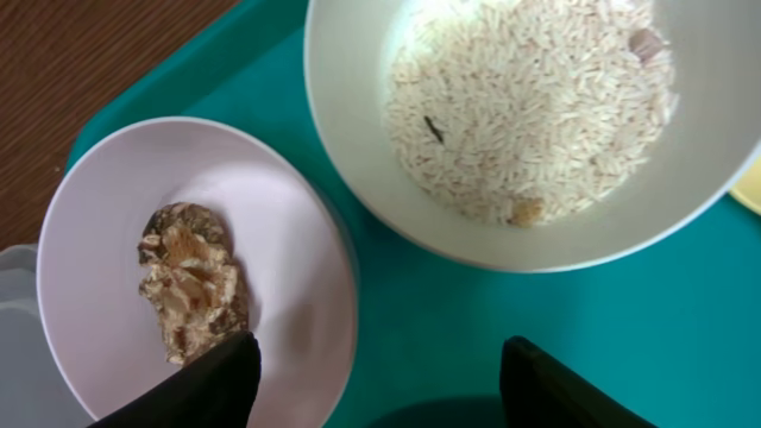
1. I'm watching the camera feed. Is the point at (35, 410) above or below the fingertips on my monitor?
In the frame, the point at (35, 410) is below the fingertips.
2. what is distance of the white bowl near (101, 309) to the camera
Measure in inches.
About 6.0 inches from the camera.
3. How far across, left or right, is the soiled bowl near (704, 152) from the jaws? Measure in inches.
From here, 3.4 inches to the right.
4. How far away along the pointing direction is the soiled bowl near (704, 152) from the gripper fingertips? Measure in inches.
About 1.1 inches along the axis.
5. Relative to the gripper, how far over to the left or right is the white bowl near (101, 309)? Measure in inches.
Approximately 4.3 inches to the left.
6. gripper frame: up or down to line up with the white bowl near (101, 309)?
The gripper should go down.
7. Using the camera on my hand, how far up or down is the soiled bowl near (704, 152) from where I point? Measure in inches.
1.7 inches up in the wrist view.
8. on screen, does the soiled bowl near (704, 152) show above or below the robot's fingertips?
In the image, the soiled bowl near (704, 152) is above the robot's fingertips.
